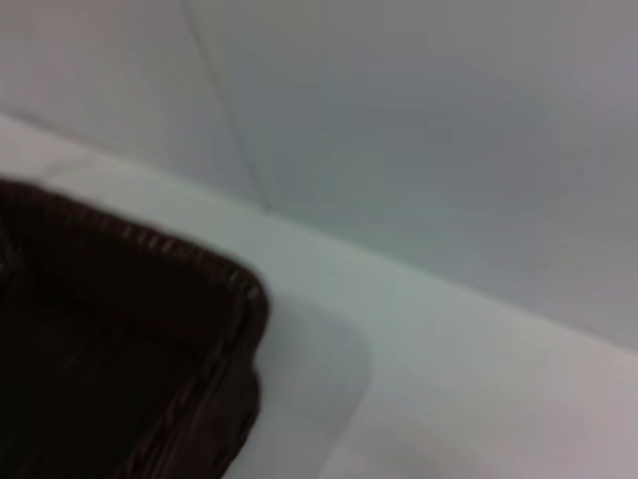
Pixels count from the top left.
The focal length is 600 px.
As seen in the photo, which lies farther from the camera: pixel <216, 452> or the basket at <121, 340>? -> the basket at <121, 340>
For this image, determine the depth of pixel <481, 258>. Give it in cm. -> approx. 35.0 cm
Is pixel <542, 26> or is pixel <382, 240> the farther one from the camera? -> pixel <382, 240>
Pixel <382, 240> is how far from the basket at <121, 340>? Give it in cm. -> approx. 18.4 cm
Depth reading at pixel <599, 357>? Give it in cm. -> approx. 33.4 cm
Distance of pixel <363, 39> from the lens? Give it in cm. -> approx. 27.9 cm
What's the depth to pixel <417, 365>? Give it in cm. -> approx. 35.3 cm
